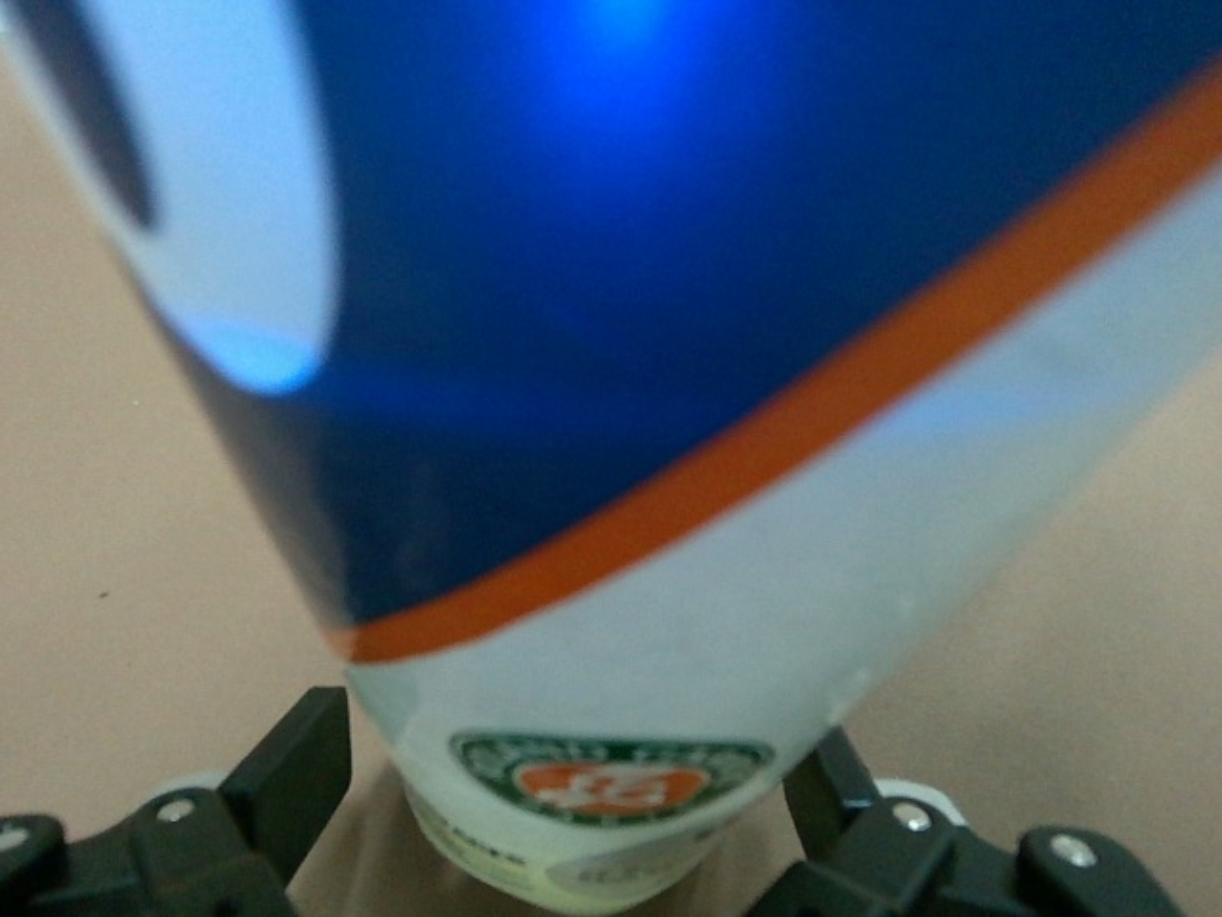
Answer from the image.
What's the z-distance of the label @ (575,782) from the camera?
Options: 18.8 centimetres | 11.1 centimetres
11.1 centimetres

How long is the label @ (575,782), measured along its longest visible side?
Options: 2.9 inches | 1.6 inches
1.6 inches

